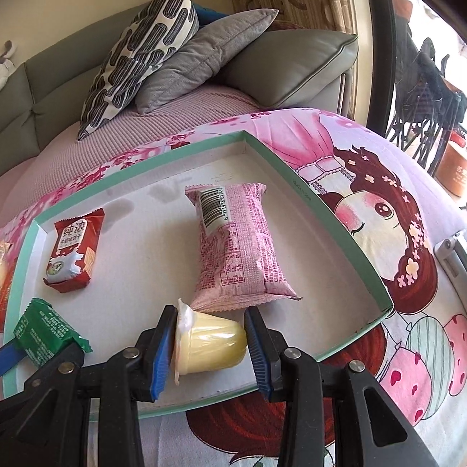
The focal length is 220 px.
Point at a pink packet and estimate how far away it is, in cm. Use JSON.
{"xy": [241, 274], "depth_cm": 11.9}
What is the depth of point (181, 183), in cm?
22.8
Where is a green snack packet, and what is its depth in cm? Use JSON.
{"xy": [41, 331], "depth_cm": 11.8}
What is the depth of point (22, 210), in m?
0.33
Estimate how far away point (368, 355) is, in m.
0.10
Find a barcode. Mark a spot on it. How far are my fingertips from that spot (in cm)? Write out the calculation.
Where the fingertips would meet: pixel (210, 314), depth ≈ 12.9 cm
Barcode: pixel (213, 200), depth ≈ 14.7 cm
Ahead = object depth − fingertip depth = 14.7 − 12.9 = 1.8 cm
Right of the fingertips ≈ 0.2 cm
Down from the fingertips ≈ -7.3 cm
Straight-line distance = √(ahead² + right² + down²) = √(1.8² + 0.2² + (-7.3)²) = 7.5 cm
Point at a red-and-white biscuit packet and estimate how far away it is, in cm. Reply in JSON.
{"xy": [69, 268], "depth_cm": 15.5}
